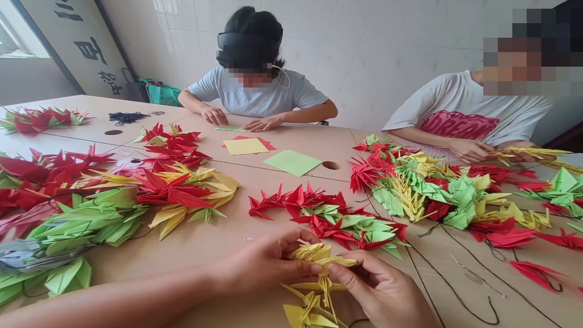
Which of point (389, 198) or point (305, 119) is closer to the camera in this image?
point (389, 198)

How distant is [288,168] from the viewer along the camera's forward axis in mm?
502

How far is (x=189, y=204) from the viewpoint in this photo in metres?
0.27

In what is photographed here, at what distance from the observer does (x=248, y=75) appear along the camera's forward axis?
2.115ft

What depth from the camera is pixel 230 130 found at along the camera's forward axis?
655mm

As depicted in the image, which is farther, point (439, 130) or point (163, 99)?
point (163, 99)

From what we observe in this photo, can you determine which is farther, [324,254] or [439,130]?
[439,130]

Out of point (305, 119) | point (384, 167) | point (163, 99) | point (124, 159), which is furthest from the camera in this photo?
point (163, 99)

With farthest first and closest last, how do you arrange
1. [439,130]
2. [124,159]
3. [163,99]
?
[163,99] > [439,130] > [124,159]

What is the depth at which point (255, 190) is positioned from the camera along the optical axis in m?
0.38

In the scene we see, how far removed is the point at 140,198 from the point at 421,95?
106.1 cm

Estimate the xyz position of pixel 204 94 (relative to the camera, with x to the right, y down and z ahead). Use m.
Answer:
(-0.396, -0.416, 0.813)

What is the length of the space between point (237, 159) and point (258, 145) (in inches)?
4.96

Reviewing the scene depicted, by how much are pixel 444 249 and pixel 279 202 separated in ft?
0.96

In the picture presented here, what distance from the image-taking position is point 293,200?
1.137ft

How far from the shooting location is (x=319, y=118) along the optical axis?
2.674 ft

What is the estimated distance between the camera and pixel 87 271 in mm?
173

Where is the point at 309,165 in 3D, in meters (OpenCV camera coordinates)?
(0.045, 0.009, 0.529)

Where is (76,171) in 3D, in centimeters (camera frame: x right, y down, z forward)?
(-45.7, 1.8, 31.4)

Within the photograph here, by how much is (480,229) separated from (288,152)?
46.4 centimetres

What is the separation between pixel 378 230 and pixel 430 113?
0.85 metres

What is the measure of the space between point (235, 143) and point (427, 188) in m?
0.51

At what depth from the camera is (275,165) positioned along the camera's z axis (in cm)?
50.1
